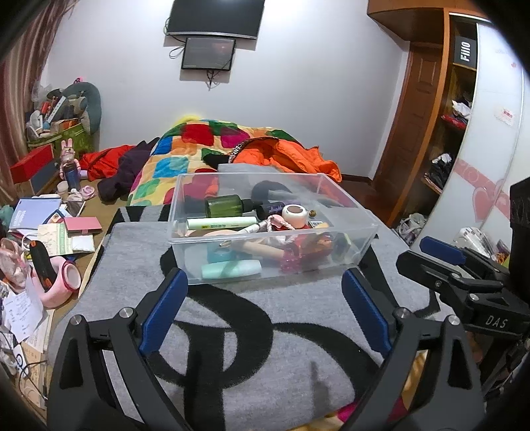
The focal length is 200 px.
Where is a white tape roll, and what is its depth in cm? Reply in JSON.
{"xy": [295, 215], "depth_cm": 31.2}
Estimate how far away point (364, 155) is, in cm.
225.2
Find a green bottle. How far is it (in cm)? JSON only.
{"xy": [227, 206], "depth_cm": 30.5}
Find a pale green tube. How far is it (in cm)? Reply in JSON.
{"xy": [220, 222], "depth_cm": 28.7}
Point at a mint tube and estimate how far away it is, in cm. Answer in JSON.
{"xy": [232, 268], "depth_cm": 21.6}
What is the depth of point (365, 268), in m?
0.275
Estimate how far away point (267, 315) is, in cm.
19.7
